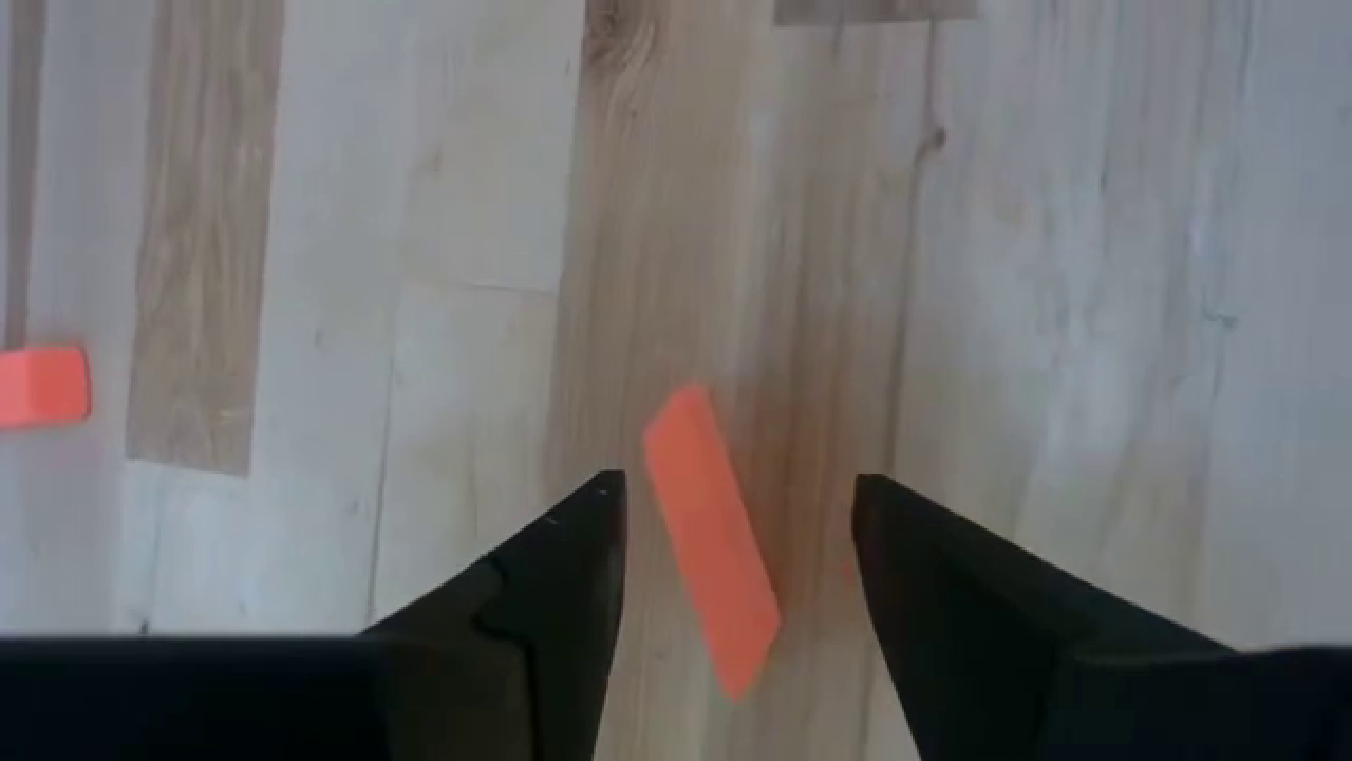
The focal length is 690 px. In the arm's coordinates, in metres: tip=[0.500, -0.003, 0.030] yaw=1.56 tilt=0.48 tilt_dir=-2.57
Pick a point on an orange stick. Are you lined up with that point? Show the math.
Orange stick: pixel (710, 537)
Spot straight below the gripper: (775, 478)
Error right in the picture ≈ -0.015 m
Error up in the picture ≈ -0.013 m
Picture right, in the arm's axes = (cos(yaw), sin(yaw)) = (cos(1.56), sin(1.56)) = (0.011, 1.000)
Picture up, in the arm's axes = (-sin(yaw), cos(yaw)) = (-1.000, 0.011)
Move = error right × picture right + error up × picture up = -0.015 × (0.011, 1.000) + (-0.013) × (-1.000, 0.011) = (0.013, -0.015) m
Target = tip + move = (0.500, -0.003) + (0.013, -0.015) = (0.513, -0.018) m
Distance to move = √(0.013² + (-0.015)²) = 0.01985 m
Lined up (within 0.02 m)? 0.01985 < 0.02, so yes
